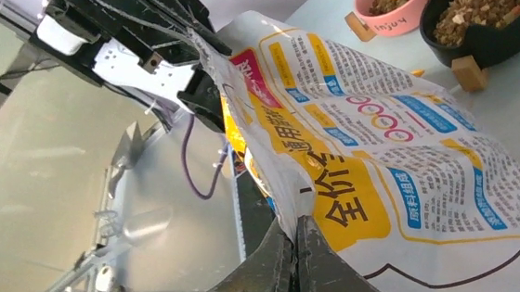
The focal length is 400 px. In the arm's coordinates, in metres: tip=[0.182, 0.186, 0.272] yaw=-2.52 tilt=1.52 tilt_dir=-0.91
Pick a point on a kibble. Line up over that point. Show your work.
Kibble: pixel (490, 1)
Going straight down, the gripper lands at: (297, 220)
Offset right in the image ≈ 0.102 m
Offset up in the image ≈ 0.317 m
Image right, in the arm's axes = (cos(yaw), sin(yaw)) = (cos(-2.52), sin(-2.52)) = (-0.813, -0.582)
Image up, in the arm's axes = (-sin(yaw), cos(yaw)) = (0.582, -0.813)
Move = offset right · image right + offset up · image up = 0.102 · (-0.813, -0.582) + 0.317 · (0.582, -0.813) = (0.102, -0.317) m
Goal = tip + move = (0.182, 0.186) + (0.102, -0.317) = (0.284, -0.131) m
Length of the move = √(0.102² + (-0.317)²) = 0.333 m
Lined up already (within 0.02 m)? 0.333 ≥ 0.02, so no
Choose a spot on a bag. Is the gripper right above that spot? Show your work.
Bag: pixel (378, 161)
Going straight down, the gripper lands at: (297, 220)
Offset right in the image ≈ 0.016 m
Offset up in the image ≈ 0.049 m
Image right, in the arm's axes = (cos(yaw), sin(yaw)) = (cos(-2.52), sin(-2.52)) = (-0.813, -0.582)
Image up, in the arm's axes = (-sin(yaw), cos(yaw)) = (0.582, -0.813)
Move = offset right · image right + offset up · image up = 0.016 · (-0.813, -0.582) + 0.049 · (0.582, -0.813) = (0.016, -0.049) m
Goal = tip + move = (0.182, 0.186) + (0.016, -0.049) = (0.198, 0.137) m
Length of the move = √(0.016² + (-0.049)²) = 0.052 m
Lined up (within 0.02 m)? 0.052 ≥ 0.02, so no
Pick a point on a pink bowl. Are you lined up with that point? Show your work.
Pink bowl: pixel (397, 22)
Going straight down, the gripper lands at: (297, 220)
Offset right in the image ≈ 0.000 m
Offset up in the image ≈ 0.388 m
Image right, in the arm's axes = (cos(yaw), sin(yaw)) = (cos(-2.52), sin(-2.52)) = (-0.813, -0.582)
Image up, in the arm's axes = (-sin(yaw), cos(yaw)) = (0.582, -0.813)
Move = offset right · image right + offset up · image up = 0.000 · (-0.813, -0.582) + 0.388 · (0.582, -0.813) = (0.226, -0.315) m
Goal = tip + move = (0.182, 0.186) + (0.226, -0.315) = (0.408, -0.129) m
Length of the move = √(0.226² + (-0.315)²) = 0.388 m
Lined up (within 0.02 m)? 0.388 ≥ 0.02, so no
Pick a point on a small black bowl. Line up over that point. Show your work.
Small black bowl: pixel (490, 44)
Going straight down, the gripper lands at: (297, 220)
Offset right in the image ≈ 0.085 m
Offset up in the image ≈ 0.265 m
Image right, in the arm's axes = (cos(yaw), sin(yaw)) = (cos(-2.52), sin(-2.52)) = (-0.813, -0.582)
Image up, in the arm's axes = (-sin(yaw), cos(yaw)) = (0.582, -0.813)
Move = offset right · image right + offset up · image up = 0.085 · (-0.813, -0.582) + 0.265 · (0.582, -0.813) = (0.085, -0.265) m
Goal = tip + move = (0.182, 0.186) + (0.085, -0.265) = (0.267, -0.079) m
Length of the move = √(0.085² + (-0.265)²) = 0.278 m
Lined up already (within 0.02 m)? 0.278 ≥ 0.02, so no
